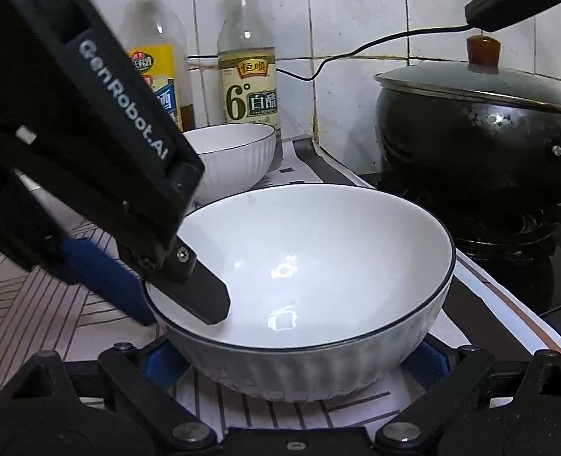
The camera depth at the spot at pixel column 218, row 105 is 17.8 in.
Along the camera's viewing axis, the spot at pixel column 26, row 203 is 4.4 in out.
Of the spot at pixel column 346, row 4 and the spot at pixel column 113, row 370, the one farther from the camera is the spot at pixel column 346, row 4.
